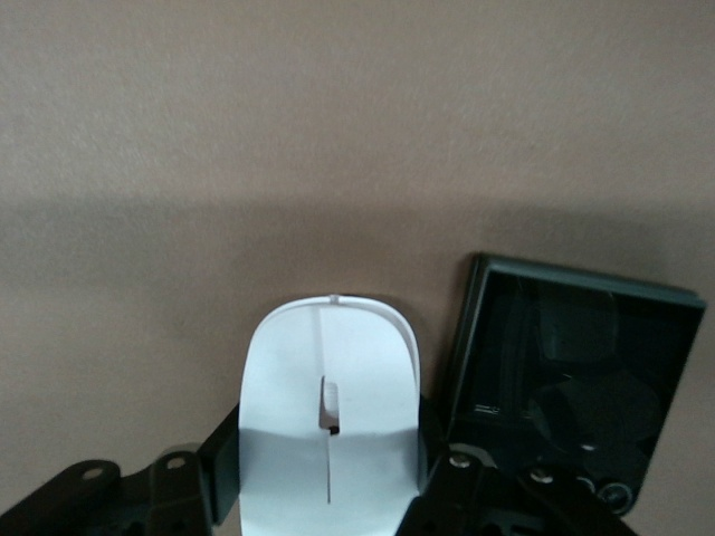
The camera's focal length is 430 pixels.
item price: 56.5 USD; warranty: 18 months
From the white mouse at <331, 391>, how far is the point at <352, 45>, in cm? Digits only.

10.7

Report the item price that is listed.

56.5 USD

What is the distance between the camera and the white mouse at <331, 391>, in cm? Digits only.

13.6

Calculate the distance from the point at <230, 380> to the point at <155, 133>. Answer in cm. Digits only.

8.4

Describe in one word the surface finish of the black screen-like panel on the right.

Glossy

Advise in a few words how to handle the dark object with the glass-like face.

Hold its edges, avoid scratching it

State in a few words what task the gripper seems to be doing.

Grasping a computer mouse

